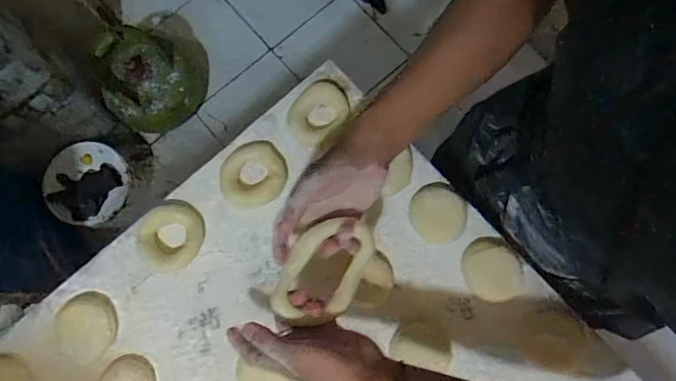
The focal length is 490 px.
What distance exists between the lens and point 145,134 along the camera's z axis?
4.594 ft

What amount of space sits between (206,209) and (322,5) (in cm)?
113.4

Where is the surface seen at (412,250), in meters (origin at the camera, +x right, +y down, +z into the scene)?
(0.083, 0.067, 0.553)

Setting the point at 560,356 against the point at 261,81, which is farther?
the point at 261,81

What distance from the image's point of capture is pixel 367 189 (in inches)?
18.78

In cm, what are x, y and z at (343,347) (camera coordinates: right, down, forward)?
(0.5, 13.3, 41.8)

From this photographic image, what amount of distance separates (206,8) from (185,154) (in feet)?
1.528

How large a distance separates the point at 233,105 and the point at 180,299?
1016mm

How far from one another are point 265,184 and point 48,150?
0.938 meters

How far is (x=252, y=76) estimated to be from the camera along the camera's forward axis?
58.41 inches

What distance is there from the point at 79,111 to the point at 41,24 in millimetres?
216

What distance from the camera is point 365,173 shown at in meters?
0.464

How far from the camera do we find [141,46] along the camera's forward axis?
129.9 centimetres

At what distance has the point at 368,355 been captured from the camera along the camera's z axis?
0.421 m

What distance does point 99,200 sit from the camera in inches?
49.40

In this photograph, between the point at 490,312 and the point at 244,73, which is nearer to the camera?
the point at 490,312

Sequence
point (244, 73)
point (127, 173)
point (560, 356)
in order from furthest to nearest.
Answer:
point (244, 73) > point (127, 173) > point (560, 356)

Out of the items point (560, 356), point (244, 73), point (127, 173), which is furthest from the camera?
point (244, 73)

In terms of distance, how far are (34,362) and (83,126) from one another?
33.74 inches

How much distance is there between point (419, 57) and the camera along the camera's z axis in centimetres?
46.5

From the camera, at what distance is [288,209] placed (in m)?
0.449

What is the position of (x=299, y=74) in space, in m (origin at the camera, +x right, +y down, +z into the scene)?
(-0.119, -0.361, 1.533)

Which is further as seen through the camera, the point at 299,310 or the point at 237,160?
the point at 237,160
